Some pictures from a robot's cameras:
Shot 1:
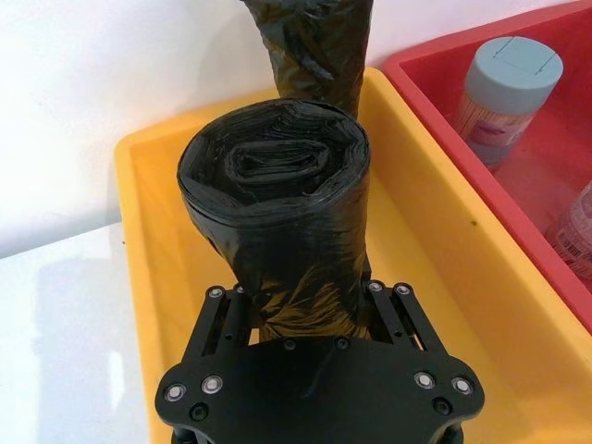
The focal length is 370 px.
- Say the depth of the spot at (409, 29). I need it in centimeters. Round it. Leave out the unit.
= 24
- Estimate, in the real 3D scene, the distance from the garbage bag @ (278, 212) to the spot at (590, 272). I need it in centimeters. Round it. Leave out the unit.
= 24
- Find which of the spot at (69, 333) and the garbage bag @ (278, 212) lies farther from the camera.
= spot at (69, 333)
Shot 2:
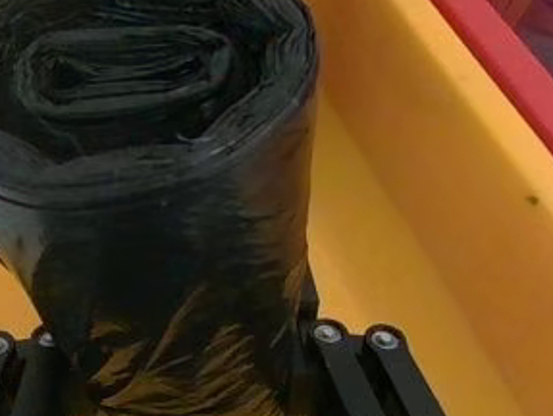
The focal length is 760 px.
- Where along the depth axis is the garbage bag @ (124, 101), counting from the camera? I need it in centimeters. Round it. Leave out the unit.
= 12
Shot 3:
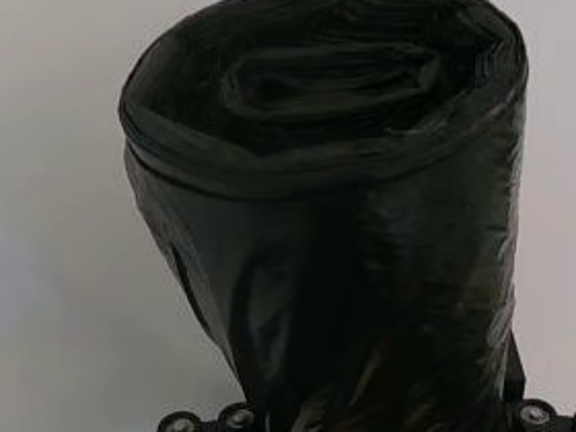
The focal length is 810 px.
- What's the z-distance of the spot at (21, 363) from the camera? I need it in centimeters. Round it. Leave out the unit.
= 16
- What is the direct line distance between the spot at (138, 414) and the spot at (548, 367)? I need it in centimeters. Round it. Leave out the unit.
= 14
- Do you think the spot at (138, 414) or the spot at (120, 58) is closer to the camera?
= spot at (120, 58)
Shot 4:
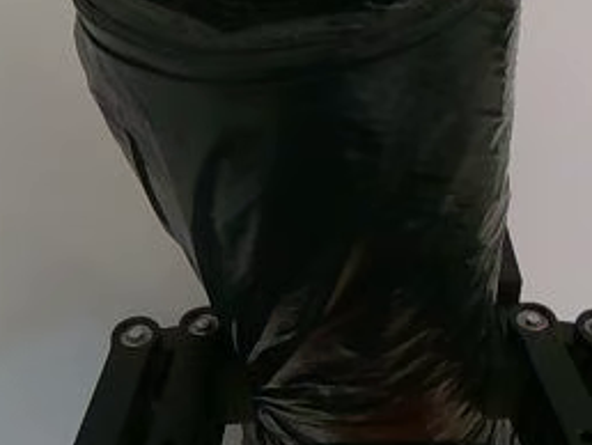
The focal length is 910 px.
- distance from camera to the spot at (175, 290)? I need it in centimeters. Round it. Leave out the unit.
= 19
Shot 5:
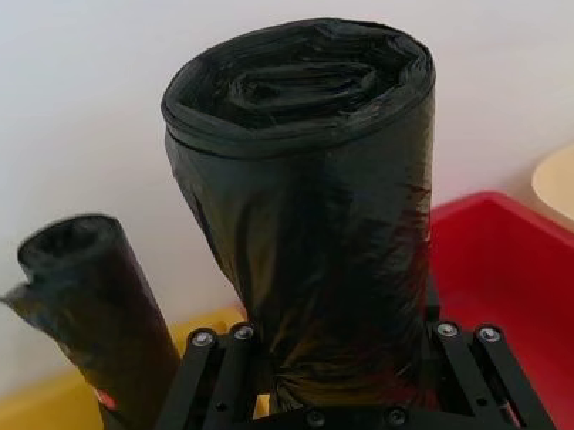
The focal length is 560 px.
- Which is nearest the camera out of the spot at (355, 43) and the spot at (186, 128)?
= spot at (186, 128)
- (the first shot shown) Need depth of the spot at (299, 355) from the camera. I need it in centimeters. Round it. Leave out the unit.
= 11
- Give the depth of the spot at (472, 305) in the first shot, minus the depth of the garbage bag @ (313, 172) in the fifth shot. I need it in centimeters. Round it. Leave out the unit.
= 12
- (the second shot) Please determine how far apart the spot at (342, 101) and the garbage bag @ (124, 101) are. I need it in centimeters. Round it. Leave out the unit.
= 17
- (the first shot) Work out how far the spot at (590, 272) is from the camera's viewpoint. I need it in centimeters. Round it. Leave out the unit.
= 22
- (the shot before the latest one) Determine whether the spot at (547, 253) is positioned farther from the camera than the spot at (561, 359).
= yep
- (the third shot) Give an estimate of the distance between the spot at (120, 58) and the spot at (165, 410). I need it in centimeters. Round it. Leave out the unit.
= 8
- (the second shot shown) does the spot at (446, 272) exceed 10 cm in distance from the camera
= yep
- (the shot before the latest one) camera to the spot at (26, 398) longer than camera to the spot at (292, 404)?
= yep
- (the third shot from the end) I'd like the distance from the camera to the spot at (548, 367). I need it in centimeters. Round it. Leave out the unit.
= 26
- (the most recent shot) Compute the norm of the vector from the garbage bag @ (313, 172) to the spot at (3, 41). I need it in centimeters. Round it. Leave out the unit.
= 20
